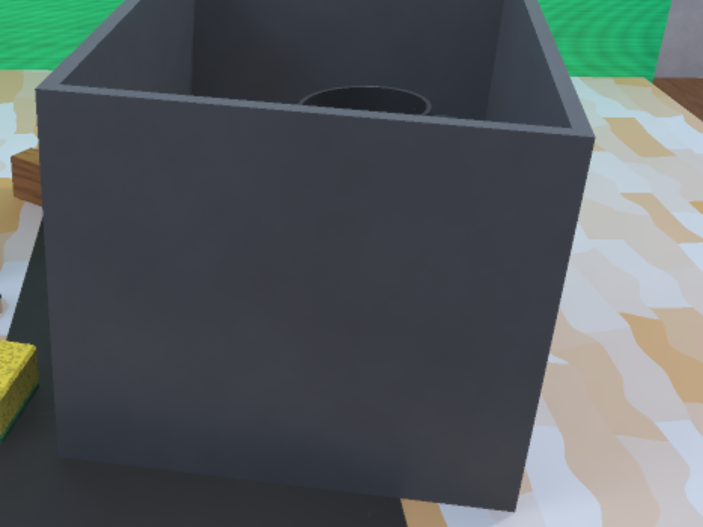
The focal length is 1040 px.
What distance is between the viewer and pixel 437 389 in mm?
548

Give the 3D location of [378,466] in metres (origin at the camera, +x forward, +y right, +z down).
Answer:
(0.574, 0.015, 0.111)

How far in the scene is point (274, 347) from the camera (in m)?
0.542

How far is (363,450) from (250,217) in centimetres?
15.0

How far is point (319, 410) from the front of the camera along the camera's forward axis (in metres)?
0.559

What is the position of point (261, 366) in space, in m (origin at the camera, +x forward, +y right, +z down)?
(0.548, -0.048, 0.055)

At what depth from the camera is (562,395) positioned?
69.2 cm

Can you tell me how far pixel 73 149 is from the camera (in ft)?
1.628

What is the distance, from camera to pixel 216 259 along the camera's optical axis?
1.706 feet

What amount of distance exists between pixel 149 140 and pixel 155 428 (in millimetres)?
170

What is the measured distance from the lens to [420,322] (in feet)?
1.740

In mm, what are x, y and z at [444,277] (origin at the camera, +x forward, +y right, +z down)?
(518, 46, 7)

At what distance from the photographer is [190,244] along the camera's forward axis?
51.7 centimetres

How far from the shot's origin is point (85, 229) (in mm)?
516
